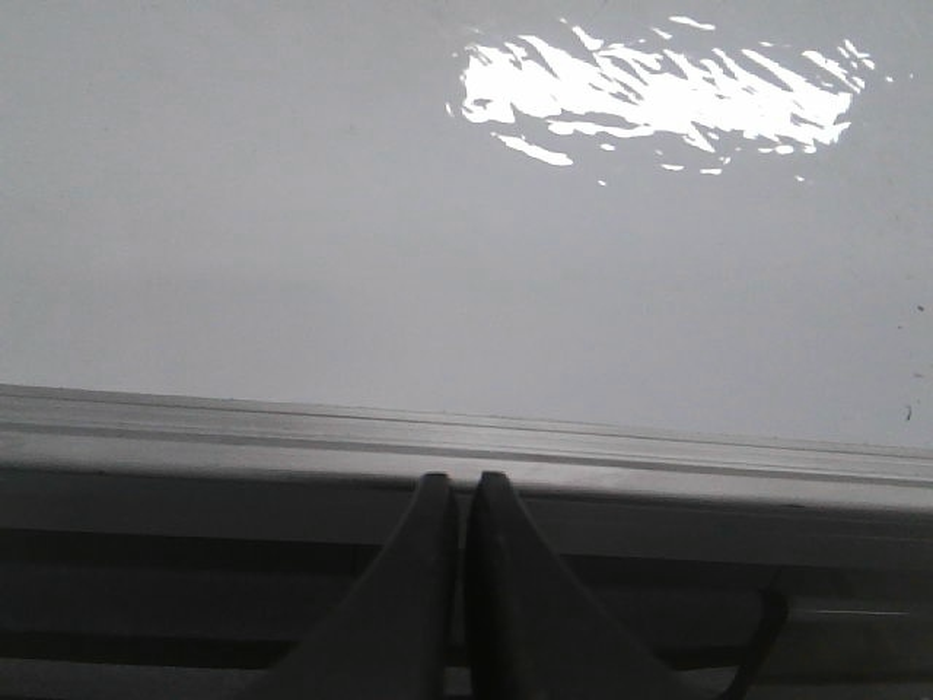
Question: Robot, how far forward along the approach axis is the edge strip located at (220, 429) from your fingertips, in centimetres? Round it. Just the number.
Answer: 5

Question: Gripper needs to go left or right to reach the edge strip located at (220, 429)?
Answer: left

